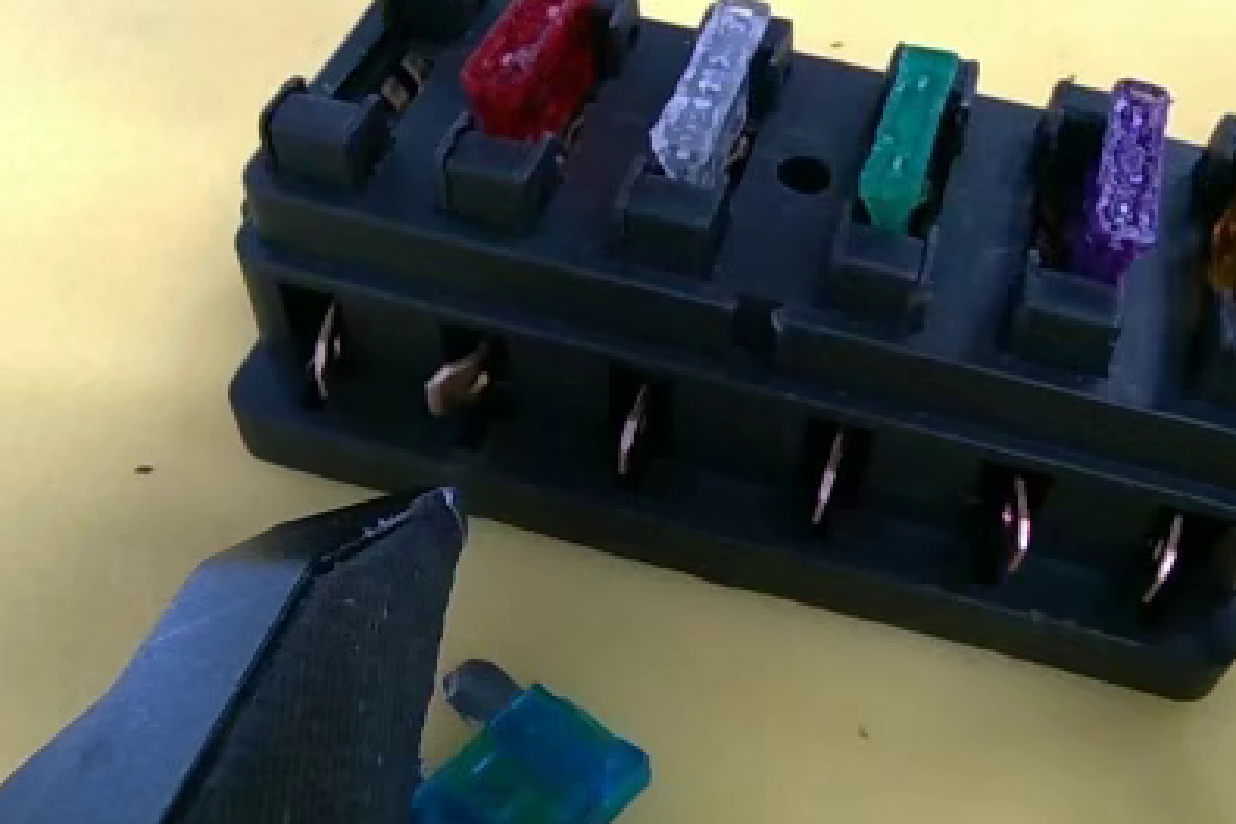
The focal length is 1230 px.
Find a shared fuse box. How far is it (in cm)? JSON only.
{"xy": [906, 348], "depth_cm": 10.1}
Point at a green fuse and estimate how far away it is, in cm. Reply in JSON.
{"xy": [894, 185], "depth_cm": 10.2}
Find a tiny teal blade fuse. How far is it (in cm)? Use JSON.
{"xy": [525, 794], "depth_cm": 9.9}
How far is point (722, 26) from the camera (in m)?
0.113
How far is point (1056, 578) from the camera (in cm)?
11.3
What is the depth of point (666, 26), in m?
0.125
